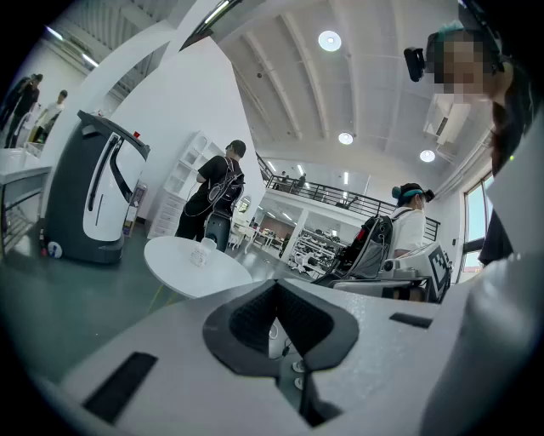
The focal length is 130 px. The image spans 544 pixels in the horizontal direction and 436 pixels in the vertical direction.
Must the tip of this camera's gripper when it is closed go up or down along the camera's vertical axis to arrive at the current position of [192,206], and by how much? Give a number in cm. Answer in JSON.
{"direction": "up", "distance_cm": 15.8}

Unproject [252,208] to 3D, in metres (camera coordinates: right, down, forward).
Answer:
(-0.686, -0.274, 4.114)

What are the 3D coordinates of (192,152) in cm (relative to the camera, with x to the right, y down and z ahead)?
(-147.2, -116.9, 195.1)

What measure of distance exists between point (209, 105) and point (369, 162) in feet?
21.99

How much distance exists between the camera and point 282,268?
4.29m

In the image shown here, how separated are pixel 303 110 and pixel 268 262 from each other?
6964mm

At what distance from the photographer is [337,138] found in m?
5.60

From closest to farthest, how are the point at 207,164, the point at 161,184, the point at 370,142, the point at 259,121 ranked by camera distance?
1. the point at 207,164
2. the point at 161,184
3. the point at 370,142
4. the point at 259,121

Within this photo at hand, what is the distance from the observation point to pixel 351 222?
461.6 centimetres

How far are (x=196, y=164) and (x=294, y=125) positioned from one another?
231.15 inches

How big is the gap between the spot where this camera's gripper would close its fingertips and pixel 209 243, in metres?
0.52

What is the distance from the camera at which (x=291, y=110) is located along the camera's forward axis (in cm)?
518.5

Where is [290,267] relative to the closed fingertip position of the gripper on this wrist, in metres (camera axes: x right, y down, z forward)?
(0.635, 1.975, 4.749)

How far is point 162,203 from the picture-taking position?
1.53 meters

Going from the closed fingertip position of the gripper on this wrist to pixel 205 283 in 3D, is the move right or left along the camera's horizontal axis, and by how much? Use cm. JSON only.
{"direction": "left", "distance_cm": 26.1}

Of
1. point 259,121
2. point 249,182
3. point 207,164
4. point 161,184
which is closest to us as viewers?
point 207,164

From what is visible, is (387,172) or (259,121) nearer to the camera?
(387,172)

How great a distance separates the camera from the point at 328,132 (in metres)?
5.59

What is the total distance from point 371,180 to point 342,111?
11.532ft

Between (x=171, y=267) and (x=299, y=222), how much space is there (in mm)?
5356

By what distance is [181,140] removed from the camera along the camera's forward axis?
184.3cm

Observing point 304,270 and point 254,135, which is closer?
point 304,270

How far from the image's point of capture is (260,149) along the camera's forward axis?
25.338 feet

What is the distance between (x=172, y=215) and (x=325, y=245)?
5.24 meters

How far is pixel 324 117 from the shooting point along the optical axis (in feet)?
16.05

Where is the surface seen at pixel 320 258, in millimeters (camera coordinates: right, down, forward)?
(1912, 1709, 4934)
